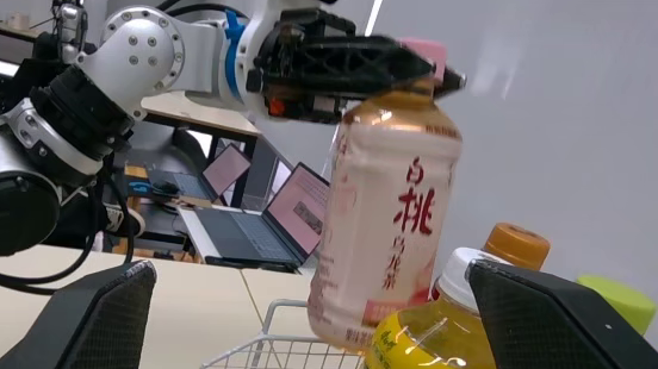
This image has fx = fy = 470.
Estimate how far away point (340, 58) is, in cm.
22.4
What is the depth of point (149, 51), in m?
0.301
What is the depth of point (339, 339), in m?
0.240
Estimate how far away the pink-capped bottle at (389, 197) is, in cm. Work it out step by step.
Physical size ≈ 15.0 cm
Edge pixels: (364, 348), (416, 41)
Size in pixels = √((416 - 364)² + (348 - 41)²) = 311 px
Distance = focal length × physical size / size in pixels = 470 × 15.0 / 311 = 22.7 cm
